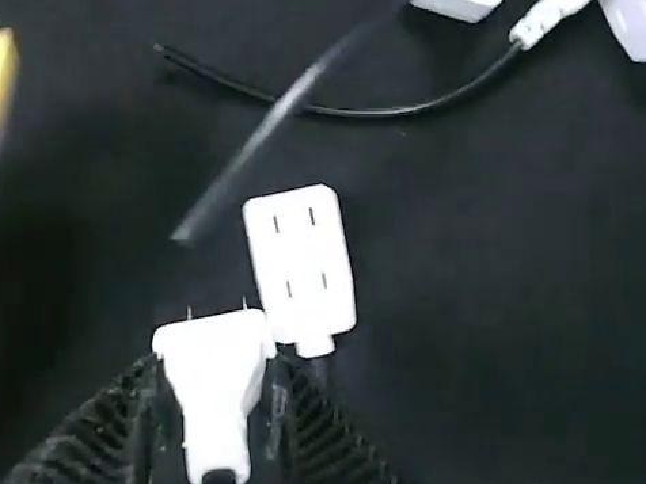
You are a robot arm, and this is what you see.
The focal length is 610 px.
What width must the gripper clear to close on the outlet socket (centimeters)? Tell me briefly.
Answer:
Probably around 3.2 centimetres.
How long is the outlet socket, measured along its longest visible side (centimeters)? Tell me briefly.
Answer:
Roughly 5.7 centimetres at its longest.
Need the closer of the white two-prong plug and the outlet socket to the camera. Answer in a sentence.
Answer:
That would be the white two-prong plug.
